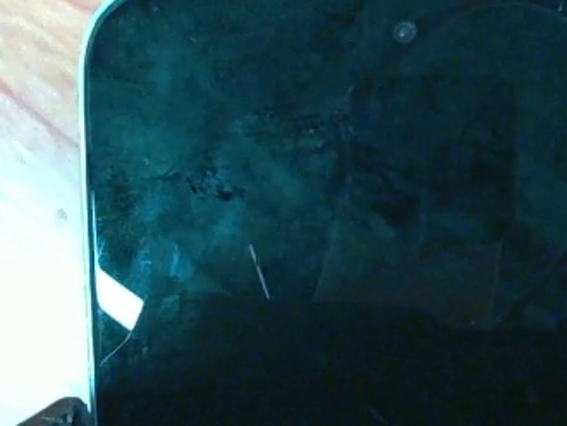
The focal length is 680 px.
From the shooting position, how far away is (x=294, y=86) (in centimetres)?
9.2

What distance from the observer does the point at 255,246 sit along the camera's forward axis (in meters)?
0.094

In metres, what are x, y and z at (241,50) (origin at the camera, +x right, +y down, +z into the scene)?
(-0.006, -0.022, 0.092)

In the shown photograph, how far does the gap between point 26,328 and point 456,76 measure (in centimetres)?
7.3

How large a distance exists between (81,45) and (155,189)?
0.082 ft

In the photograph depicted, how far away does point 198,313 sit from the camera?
3.76 inches

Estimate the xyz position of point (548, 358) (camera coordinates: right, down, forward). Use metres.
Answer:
(0.036, 0.020, 0.089)

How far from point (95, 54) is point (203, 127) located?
0.018 metres

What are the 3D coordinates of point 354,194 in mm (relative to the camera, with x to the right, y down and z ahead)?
(10, -2, 91)

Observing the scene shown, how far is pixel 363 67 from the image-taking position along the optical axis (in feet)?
0.296

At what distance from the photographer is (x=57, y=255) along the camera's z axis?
4.09 inches

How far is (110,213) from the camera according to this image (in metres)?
0.097

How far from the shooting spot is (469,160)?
3.50 inches

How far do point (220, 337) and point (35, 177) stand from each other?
0.037m

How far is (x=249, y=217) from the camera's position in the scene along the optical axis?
0.308 feet

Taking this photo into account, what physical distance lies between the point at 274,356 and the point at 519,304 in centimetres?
3.5

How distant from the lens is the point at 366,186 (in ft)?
0.299

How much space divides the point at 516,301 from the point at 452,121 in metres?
0.026
